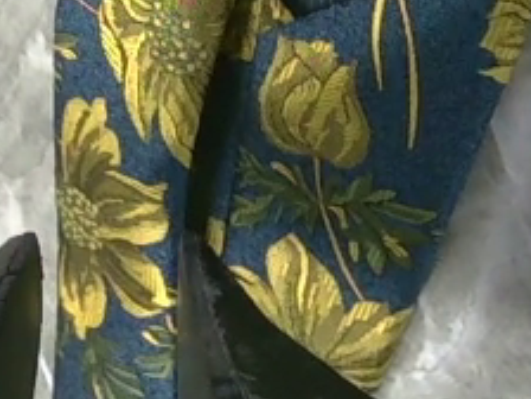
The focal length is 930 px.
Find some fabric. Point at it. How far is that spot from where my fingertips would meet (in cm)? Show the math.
Where the fingertips would meet: pixel (106, 263), depth: about 14.9 cm
Fabric: pixel (297, 8), depth: about 14.6 cm
Forward = object depth - fingertip depth = 14.6 - 14.9 = -0.3 cm
Right of the fingertips: about 3.0 cm
Down from the fingertips: about -4.0 cm
Distance = sqrt(forward^2 + right^2 + down^2) = sqrt((-0.3)^2 + 3.0^2 + (-4.0)^2) = 5.0 cm
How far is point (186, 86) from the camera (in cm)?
15.1
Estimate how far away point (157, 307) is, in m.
0.169
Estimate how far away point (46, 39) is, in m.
0.189
